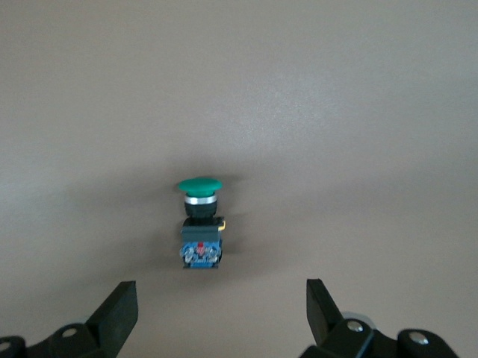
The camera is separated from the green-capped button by 25.2 cm.
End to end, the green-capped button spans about 3.6 cm.
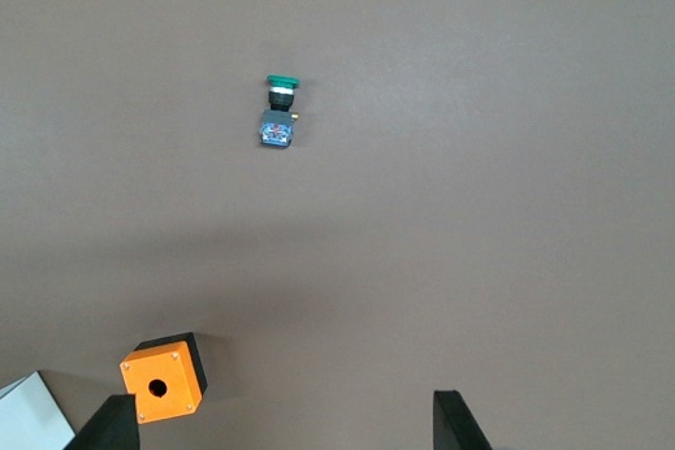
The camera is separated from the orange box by 57.8 cm.
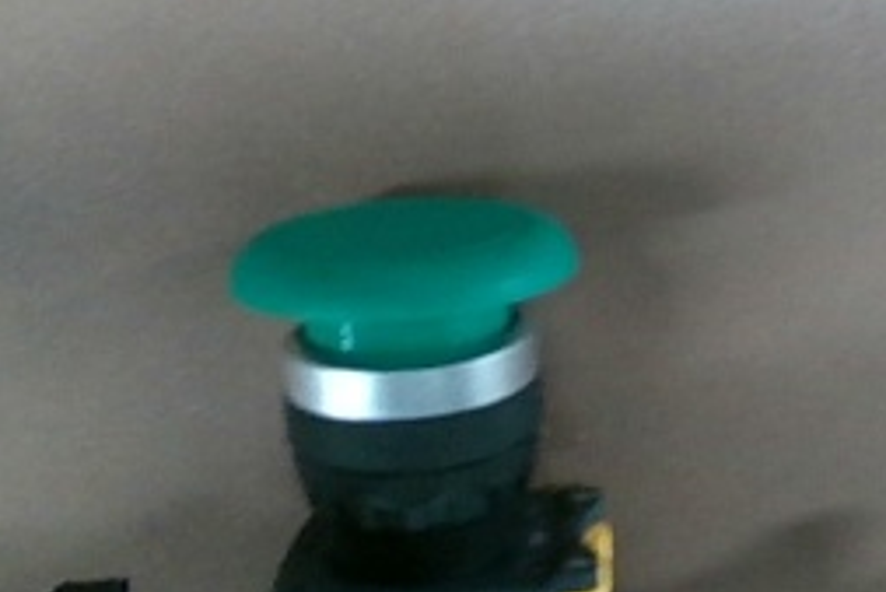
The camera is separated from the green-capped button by 14.9 cm.
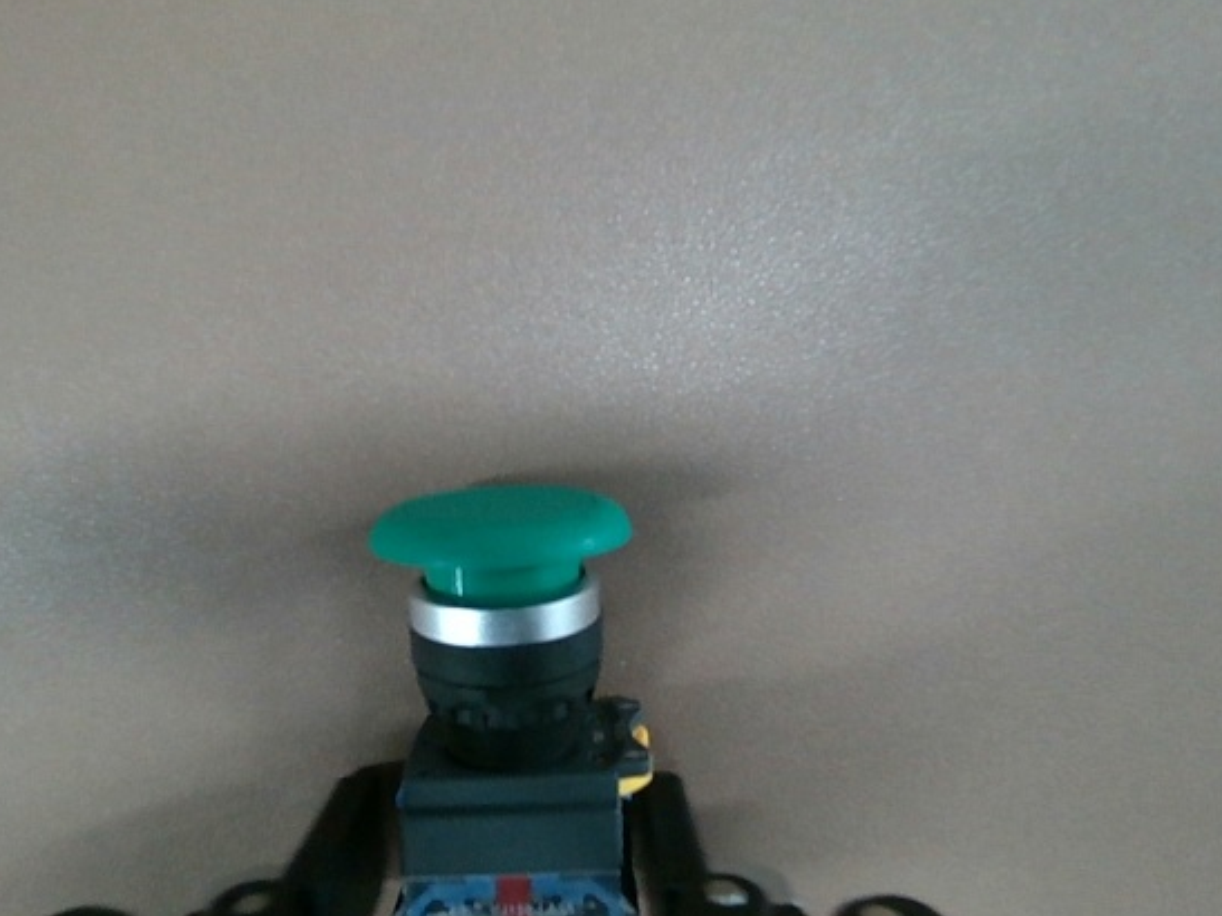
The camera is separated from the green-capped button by 12.4 cm.
